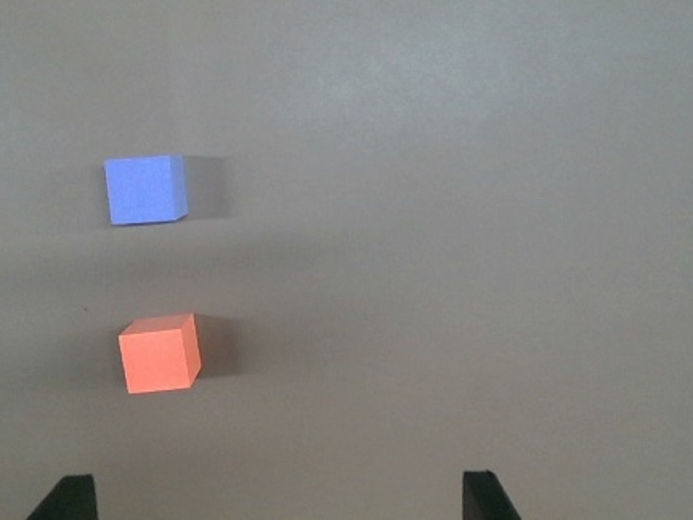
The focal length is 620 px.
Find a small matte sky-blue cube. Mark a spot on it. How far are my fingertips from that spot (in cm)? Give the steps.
Where the fingertips would meet: pixel (280, 483), depth ≈ 16.4 cm
Small matte sky-blue cube: pixel (145, 183), depth ≈ 57.2 cm
Ahead = object depth - fingertip depth = 57.2 - 16.4 = 40.8 cm
Right of the fingertips ≈ -15.2 cm
Down from the fingertips ≈ -12.8 cm
Straight-line distance = √(ahead² + right² + down²) = √(40.8² + (-15.2)² + (-12.8)²) = 45.4 cm
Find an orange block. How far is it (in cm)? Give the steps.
Location: (159, 347)
Edge pixels: (155, 318), (165, 388)
Size in the image = √((165 - 155)² + (388 - 318)²) = 71 px
Real size ≈ 7.0 cm
Distance = focal length × real size / size in the image = 620 × 7.0 / 71 = 61.1 cm
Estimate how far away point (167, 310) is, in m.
0.66
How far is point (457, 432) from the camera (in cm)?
68.1
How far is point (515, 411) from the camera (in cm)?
67.7
